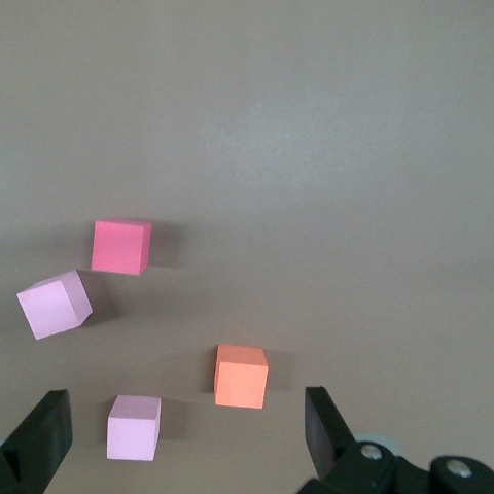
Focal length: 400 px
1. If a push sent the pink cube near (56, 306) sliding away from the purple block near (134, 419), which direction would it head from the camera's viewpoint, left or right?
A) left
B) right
A)
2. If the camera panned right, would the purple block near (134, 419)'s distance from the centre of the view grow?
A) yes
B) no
A)
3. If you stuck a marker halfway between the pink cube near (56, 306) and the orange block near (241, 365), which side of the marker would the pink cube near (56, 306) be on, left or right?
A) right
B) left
B)
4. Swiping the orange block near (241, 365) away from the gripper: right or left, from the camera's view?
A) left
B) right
B)
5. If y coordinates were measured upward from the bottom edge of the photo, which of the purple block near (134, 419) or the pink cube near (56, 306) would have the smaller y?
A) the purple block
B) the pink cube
A)
